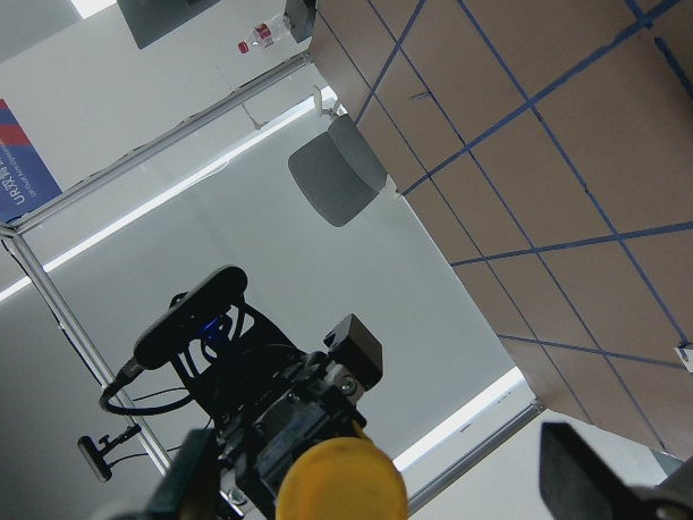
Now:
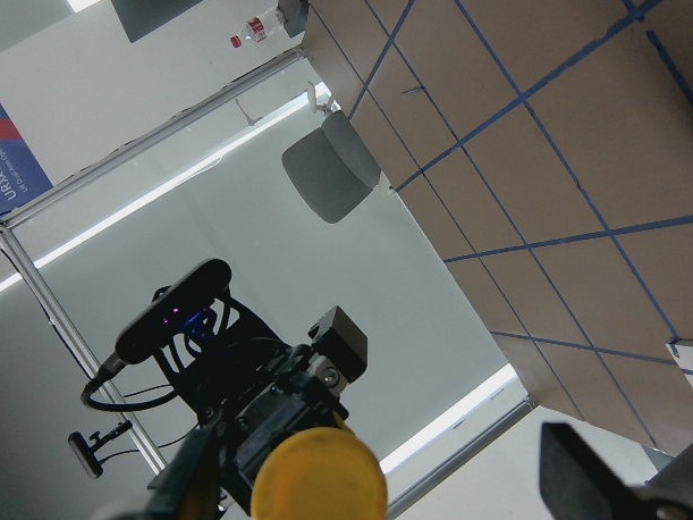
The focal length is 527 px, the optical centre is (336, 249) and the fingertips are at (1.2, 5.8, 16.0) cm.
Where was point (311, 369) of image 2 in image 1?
[329, 377]
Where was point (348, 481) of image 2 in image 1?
[370, 490]
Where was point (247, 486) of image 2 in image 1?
[270, 493]
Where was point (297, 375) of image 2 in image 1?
[315, 383]
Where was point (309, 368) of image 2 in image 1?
[326, 376]
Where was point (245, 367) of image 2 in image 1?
[262, 374]
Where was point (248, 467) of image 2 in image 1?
[270, 474]
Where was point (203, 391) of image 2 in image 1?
[220, 396]
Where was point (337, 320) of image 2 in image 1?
[353, 329]
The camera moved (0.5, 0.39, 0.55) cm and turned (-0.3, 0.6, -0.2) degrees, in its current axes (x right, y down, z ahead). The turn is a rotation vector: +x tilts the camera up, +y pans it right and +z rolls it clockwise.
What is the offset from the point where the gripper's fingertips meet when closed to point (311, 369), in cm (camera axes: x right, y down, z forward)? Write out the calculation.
Match in image 1: (329, 377)
Lens distortion: small
With the camera's turn undone = (329, 377) rotated by (0.3, -0.6, 0.2) degrees = (323, 374)
Parallax in x = 323 − 311 = 12 px
Pixels from centre = 323 − 336 = -13 px
Depth = (focal length × move right − pixels from centre × move ahead) ÷ parallax = (527 × 0.5 − (-13) × 0.55) ÷ 12 = (263.5 − (-7.15)) ÷ 12 = 270.65 ÷ 12 = 22.6 cm
Right of the camera = (x − centre x) × depth ÷ focal length = (311 − 336) × 22.6 ÷ 527 = -1.1 cm
Down from the camera = (y − centre y) × depth ÷ focal length = (369 − 249) × 22.6 ÷ 527 = 5.1 cm
Offset = (right, down, depth) − fingertips = (-1.1, 5.1, 22.6) − (1.2, 5.8, 16.0) = (-2.3, -0.7, 6.6) cm
Between the fingers? no
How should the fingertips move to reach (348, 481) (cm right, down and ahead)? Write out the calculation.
Match in image 1: (370, 490)
Lens distortion: small
With the camera's turn undone = (370, 490) rotated by (0.3, -0.6, 0.2) degrees = (364, 487)
Parallax in x = 364 − 348 = 16 px
Pixels from centre = 364 − 336 = 28 px
Depth = (focal length × move right − pixels from centre × move ahead) ÷ parallax = (527 × 0.5 − 28 × 0.55) ÷ 16 = (263.5 − 15.4) ÷ 16 = 248.1 ÷ 16 = 15.5 cm
Right of the camera = (x − centre x) × depth ÷ focal length = (348 − 336) × 15.5 ÷ 527 = 0.4 cm
Down from the camera = (y − centre y) × depth ÷ focal length = (481 − 249) × 15.5 ÷ 527 = 6.8 cm
Offset = (right, down, depth) − fingertips = (0.4, 6.8, 15.5) − (1.2, 5.8, 16.0) = (-0.8, 1.0, -0.5) cm
Between the fingers? maybe
